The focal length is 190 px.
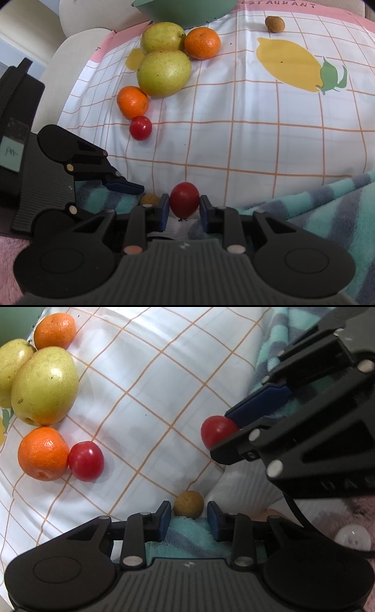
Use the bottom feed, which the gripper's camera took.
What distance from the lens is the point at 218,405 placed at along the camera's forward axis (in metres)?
0.162

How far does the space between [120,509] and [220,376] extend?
148mm

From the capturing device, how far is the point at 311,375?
8.9 centimetres

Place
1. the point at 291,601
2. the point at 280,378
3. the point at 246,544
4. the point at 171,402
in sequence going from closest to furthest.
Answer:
the point at 291,601
the point at 246,544
the point at 280,378
the point at 171,402

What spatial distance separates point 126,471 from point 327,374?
166 millimetres

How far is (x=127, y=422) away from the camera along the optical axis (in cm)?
15.2

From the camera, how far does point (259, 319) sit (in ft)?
0.508

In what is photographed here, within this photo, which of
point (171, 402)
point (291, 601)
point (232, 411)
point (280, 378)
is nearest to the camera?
point (291, 601)

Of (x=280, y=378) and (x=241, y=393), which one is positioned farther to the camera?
(x=241, y=393)

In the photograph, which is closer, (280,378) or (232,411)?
(280,378)

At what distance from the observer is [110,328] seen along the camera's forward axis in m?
0.144

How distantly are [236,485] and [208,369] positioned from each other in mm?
105

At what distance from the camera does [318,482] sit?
0.154 feet

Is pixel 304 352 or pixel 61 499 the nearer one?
pixel 304 352

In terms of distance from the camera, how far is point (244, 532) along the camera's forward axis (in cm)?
7.9

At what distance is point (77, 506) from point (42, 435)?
0.232 ft

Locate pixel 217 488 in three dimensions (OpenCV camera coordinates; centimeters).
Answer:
(2.7, 2.5, 16.3)

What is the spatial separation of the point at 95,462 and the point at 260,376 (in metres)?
0.155

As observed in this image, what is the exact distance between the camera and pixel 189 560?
0.061m

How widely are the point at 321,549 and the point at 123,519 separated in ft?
0.495

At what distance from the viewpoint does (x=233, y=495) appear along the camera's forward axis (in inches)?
6.07

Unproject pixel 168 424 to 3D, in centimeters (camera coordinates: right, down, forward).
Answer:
(-1.6, -2.9, 15.7)

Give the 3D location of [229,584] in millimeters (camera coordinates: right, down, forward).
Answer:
(13, 38, 47)
